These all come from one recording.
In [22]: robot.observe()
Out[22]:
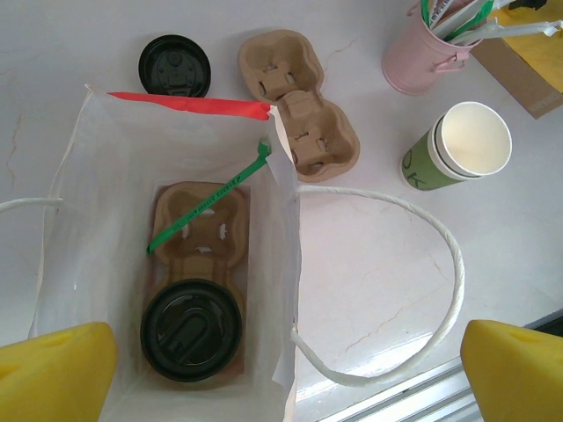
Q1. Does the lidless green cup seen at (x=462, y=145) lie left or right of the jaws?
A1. right

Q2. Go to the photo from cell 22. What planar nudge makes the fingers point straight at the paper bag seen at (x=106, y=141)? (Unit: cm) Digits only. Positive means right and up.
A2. [-12.1, +1.4]

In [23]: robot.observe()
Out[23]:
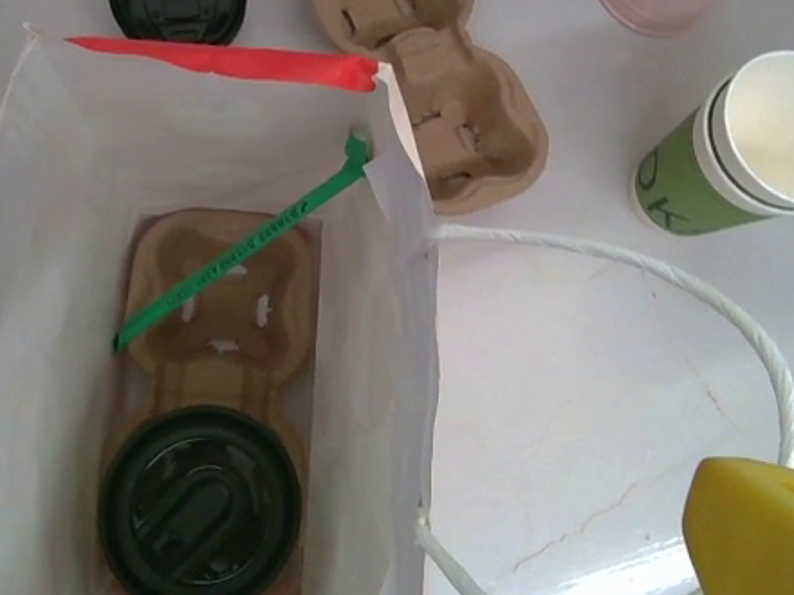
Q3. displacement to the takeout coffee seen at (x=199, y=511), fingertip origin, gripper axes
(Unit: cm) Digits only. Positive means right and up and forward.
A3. [-5.2, -16.4, +14.9]

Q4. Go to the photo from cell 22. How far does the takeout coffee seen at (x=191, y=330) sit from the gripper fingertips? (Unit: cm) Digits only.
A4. 22.9

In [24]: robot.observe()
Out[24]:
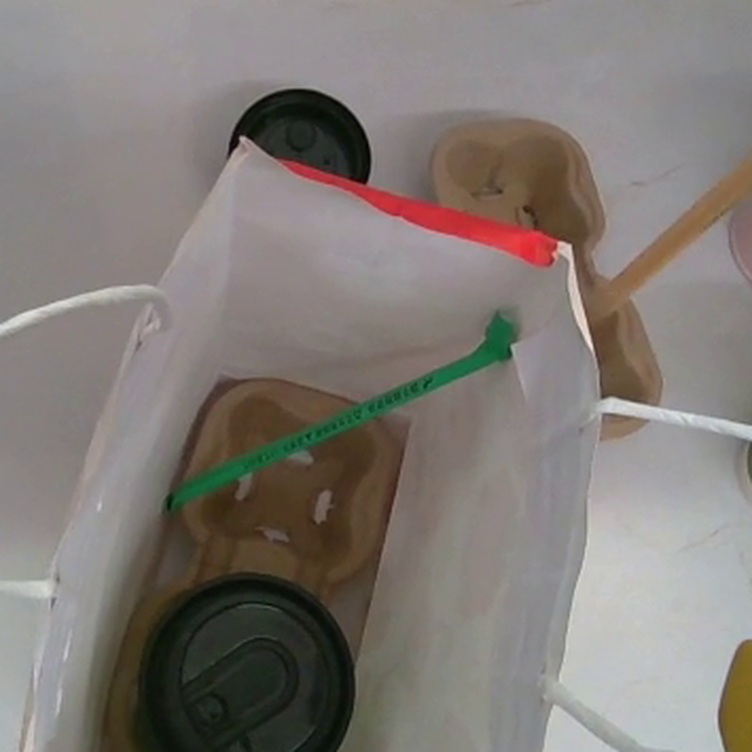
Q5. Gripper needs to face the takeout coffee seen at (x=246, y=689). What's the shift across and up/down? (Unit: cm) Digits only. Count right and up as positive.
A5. [-1.9, -17.9]

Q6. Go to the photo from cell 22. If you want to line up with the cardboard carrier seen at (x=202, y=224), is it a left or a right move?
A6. left

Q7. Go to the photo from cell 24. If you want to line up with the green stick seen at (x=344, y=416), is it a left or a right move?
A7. right

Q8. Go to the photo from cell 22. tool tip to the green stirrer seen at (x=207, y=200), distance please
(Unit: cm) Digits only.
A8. 25.3

